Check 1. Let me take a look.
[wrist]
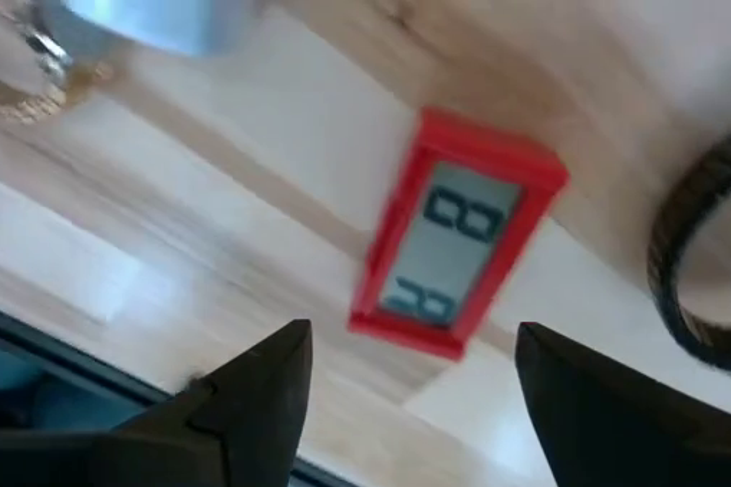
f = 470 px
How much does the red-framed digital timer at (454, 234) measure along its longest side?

6.2 cm

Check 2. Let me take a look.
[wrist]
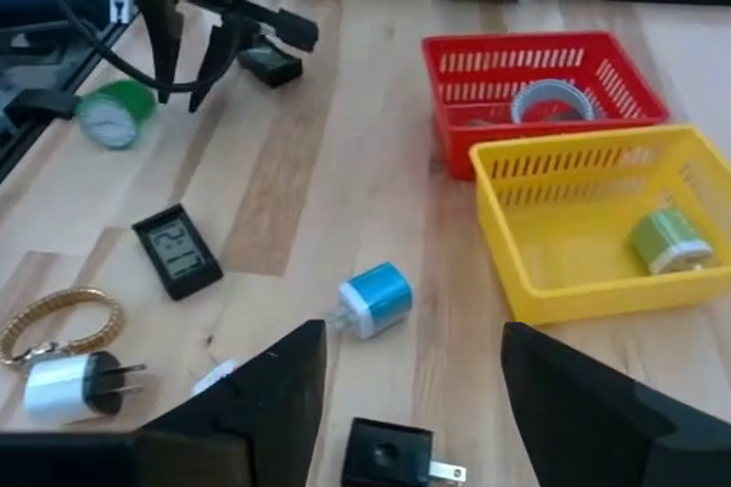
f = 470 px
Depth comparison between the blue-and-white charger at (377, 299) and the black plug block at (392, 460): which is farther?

the blue-and-white charger

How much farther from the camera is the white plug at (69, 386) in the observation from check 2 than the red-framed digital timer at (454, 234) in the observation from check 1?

11.5 cm

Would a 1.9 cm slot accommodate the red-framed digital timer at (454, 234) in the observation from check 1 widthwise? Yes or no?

no

